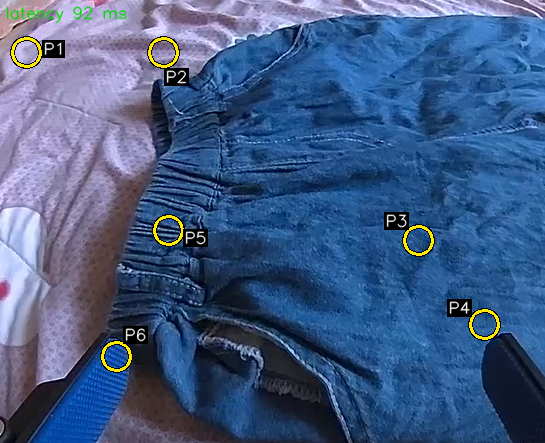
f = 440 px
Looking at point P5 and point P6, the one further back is point P5.
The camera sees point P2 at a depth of 35.5 cm.
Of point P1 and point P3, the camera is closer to point P3.
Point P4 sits 17.3 cm from the camera.
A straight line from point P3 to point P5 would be 11.5 cm long.
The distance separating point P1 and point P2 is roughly 16.4 cm.
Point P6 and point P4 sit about 15.2 cm from each other.
